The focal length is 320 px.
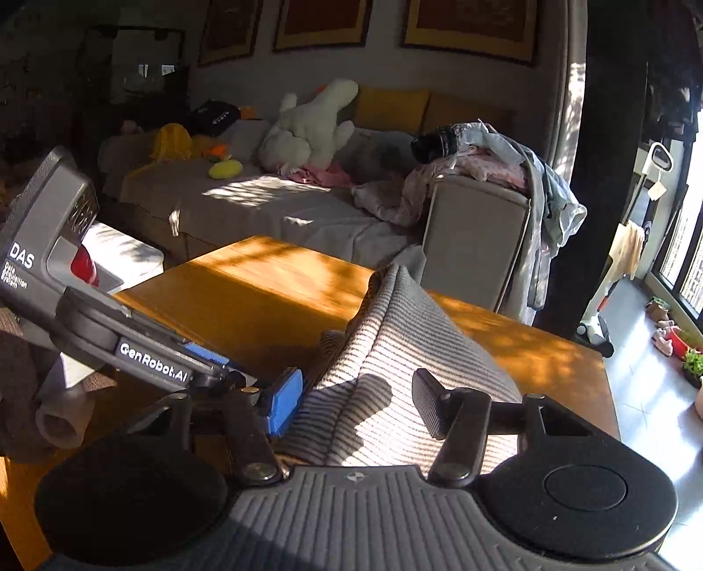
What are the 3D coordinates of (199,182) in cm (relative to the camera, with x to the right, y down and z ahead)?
(-69.1, -50.8, 127.6)

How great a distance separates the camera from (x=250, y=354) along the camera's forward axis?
0.958ft

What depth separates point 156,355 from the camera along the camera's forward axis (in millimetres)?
123

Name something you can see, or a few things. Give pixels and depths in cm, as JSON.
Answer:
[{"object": "grey sofa", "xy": [273, 211], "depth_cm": 101.9}, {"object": "table", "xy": [273, 281], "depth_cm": 42.0}]

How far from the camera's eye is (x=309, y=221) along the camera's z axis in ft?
3.173

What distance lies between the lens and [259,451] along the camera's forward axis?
0.062 meters

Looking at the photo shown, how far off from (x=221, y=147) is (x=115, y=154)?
0.838 meters

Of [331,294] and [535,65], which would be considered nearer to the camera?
[331,294]

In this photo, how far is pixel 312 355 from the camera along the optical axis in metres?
0.304

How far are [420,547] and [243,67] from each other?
2.542 m

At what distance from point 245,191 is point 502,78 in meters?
1.262

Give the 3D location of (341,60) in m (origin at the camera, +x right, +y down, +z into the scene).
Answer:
(-0.074, -1.322, 1.489)

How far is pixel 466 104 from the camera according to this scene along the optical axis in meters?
1.267

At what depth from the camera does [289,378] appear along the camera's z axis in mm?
123

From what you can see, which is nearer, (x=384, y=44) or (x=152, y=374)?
(x=152, y=374)

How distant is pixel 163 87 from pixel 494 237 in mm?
2913

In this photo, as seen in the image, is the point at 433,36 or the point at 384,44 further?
the point at 384,44

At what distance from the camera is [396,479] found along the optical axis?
5.4cm
